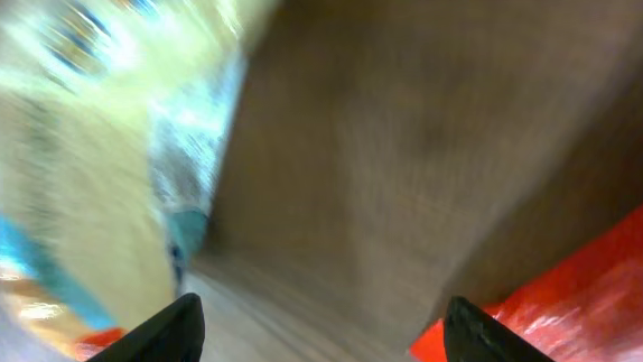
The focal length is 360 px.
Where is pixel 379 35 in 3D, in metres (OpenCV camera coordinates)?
(0.022, -0.056, 0.140)

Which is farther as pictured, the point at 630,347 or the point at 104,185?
the point at 104,185

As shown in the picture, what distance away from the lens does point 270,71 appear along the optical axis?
0.17 m

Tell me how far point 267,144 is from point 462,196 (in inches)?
3.54

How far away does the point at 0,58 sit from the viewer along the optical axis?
0.384 feet

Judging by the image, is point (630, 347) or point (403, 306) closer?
point (630, 347)

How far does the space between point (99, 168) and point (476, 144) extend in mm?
146

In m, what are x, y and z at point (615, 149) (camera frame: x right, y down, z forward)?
(0.093, -0.010, 0.114)

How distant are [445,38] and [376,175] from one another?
0.189ft

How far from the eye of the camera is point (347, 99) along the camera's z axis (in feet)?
0.49

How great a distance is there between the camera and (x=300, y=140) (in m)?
0.17

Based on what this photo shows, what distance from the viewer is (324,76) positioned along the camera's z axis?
0.15m

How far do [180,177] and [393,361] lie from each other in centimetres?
13.2

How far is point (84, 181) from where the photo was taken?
140 millimetres

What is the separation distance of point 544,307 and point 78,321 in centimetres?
17.0

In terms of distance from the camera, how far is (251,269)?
19.3 cm

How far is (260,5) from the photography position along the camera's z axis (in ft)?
0.52

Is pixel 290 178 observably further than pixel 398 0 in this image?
Yes

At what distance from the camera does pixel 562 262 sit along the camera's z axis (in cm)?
12.6

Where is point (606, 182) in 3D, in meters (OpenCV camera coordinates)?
(0.092, 0.000, 0.116)

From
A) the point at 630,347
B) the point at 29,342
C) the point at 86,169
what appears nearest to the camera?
the point at 630,347

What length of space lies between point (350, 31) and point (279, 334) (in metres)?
0.15

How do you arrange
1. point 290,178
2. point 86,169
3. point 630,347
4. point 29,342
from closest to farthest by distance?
point 630,347, point 86,169, point 290,178, point 29,342
